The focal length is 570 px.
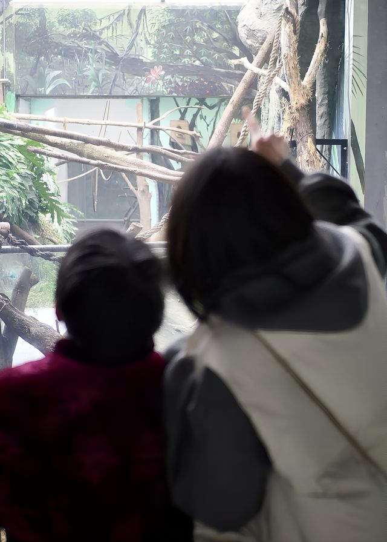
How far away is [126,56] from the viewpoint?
8.48 m

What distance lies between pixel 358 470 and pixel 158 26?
8.78 meters

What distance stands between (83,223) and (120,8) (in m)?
3.19

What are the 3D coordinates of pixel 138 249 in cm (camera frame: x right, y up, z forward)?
(-6, 2, 61)

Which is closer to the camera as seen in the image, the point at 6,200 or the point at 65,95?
the point at 6,200

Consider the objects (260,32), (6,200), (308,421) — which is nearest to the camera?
(308,421)

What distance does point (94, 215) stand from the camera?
8586mm

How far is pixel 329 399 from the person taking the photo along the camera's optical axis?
1.65 feet

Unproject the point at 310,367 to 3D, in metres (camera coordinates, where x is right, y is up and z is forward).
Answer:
(0.10, -0.08, 0.49)

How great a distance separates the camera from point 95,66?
850cm

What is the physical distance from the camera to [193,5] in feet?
27.2

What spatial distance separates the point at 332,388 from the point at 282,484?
10 centimetres

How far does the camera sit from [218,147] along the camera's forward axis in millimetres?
543

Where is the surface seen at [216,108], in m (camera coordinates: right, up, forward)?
(0.33, 2.38, 8.42)

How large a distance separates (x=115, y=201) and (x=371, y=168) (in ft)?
22.8

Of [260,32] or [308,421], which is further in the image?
[260,32]

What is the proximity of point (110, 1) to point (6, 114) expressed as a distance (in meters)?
4.58

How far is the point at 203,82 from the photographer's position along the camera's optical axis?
8.38 m

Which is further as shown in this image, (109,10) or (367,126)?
(109,10)

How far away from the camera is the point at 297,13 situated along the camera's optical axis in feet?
11.1

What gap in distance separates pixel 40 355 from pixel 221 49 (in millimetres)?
5044

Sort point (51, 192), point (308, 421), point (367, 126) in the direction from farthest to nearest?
point (51, 192) → point (367, 126) → point (308, 421)

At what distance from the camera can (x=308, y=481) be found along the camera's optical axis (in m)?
0.51
